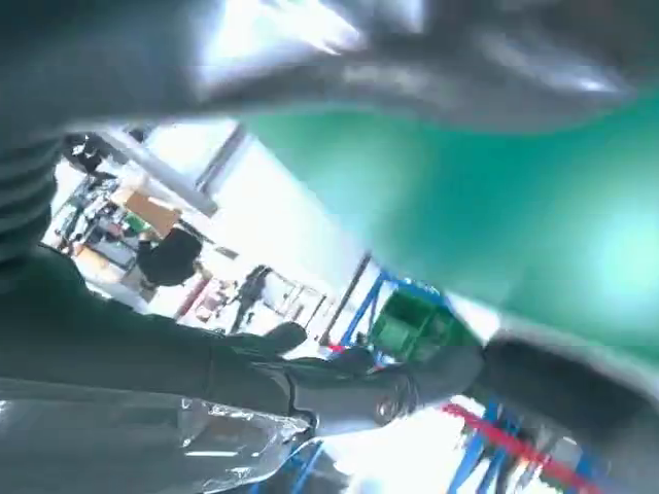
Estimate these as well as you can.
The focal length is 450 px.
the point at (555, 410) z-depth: 24.2 in
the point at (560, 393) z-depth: 24.6 in
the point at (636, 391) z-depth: 22.8 in
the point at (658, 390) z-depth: 21.2 in
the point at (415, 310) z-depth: 101.7 in
